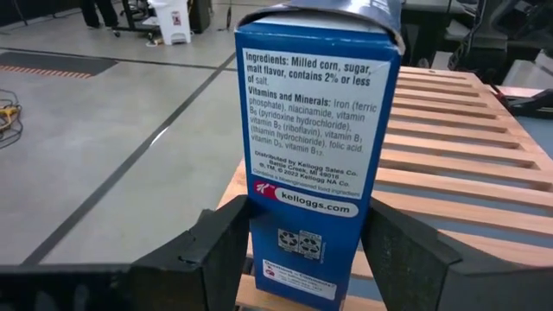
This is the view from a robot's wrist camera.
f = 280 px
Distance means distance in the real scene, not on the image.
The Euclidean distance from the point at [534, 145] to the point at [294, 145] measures 28.0 cm.
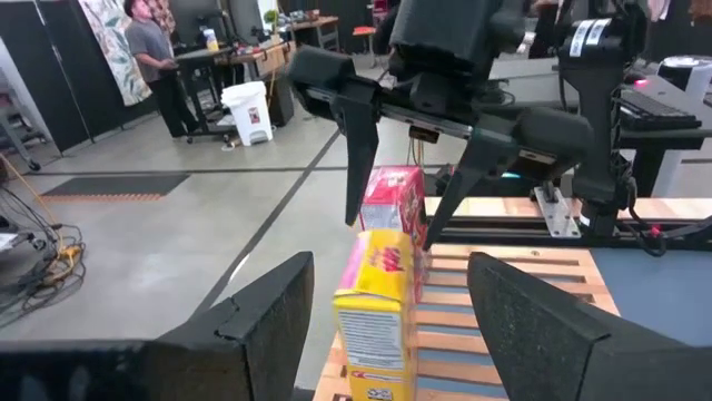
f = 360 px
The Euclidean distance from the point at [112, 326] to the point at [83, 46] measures 461.8 cm.
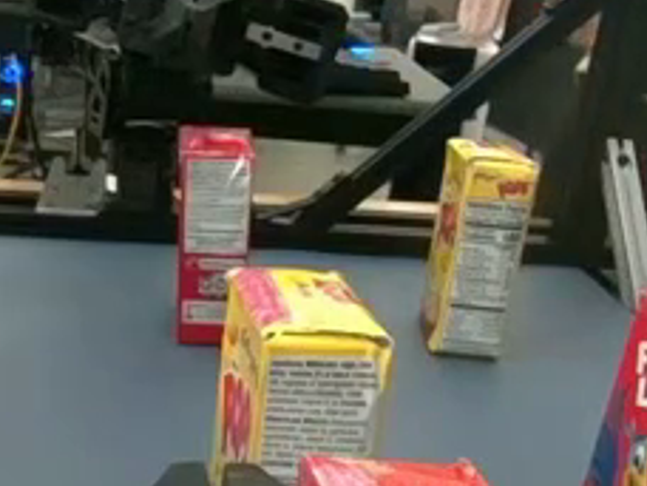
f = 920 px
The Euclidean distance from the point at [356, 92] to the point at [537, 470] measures 77.4 cm.
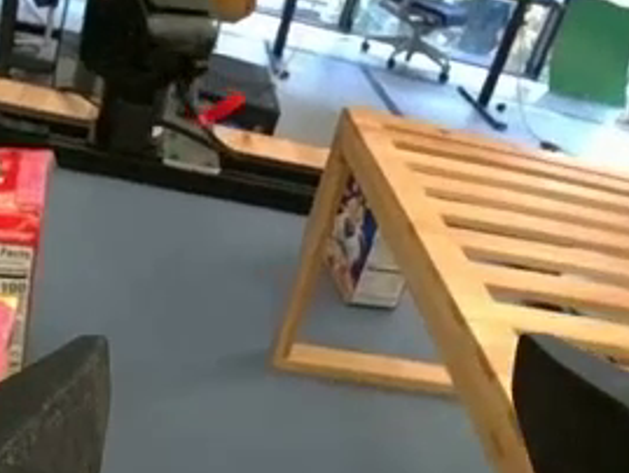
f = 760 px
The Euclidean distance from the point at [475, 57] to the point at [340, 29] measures 86.9 cm.
